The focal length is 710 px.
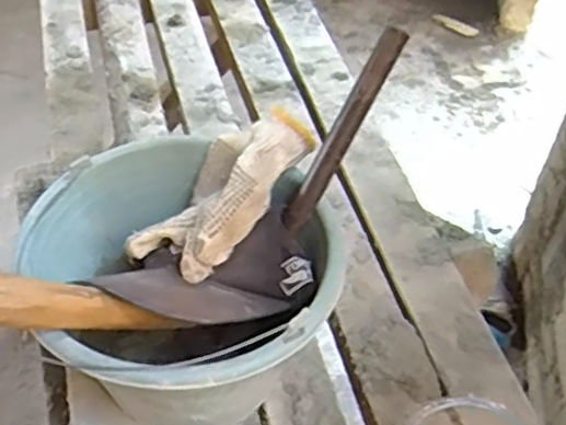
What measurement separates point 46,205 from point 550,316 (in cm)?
119.5

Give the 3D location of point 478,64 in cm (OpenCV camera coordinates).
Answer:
(68.5, -51.9, 248.9)

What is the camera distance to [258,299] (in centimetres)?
53.5

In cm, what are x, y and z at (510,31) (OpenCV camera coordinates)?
(82.7, -65.8, 258.8)

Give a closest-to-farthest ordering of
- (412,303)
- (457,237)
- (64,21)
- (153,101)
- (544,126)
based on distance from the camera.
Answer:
(412,303) < (457,237) < (153,101) < (64,21) < (544,126)

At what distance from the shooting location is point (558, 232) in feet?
4.847

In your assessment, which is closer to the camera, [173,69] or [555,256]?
[173,69]

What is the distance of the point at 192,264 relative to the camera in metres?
0.534

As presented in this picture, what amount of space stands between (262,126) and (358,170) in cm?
26.1

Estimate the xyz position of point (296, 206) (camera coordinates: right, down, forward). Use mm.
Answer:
(10, -5, 562)

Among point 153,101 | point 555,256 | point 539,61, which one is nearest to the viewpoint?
point 153,101

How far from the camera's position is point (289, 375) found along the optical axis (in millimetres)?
641

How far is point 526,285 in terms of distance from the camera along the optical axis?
1.699m

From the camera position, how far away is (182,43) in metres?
1.021

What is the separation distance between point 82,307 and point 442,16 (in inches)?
97.62

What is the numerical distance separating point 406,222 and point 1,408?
1.089 meters

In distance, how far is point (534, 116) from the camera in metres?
2.293

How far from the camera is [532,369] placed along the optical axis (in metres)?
1.538

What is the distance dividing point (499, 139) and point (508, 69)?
39.4 cm

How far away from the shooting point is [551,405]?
136.7 centimetres

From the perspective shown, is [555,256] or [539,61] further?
[539,61]

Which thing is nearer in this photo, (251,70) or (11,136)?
(251,70)

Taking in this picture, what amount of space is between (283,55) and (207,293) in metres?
0.568
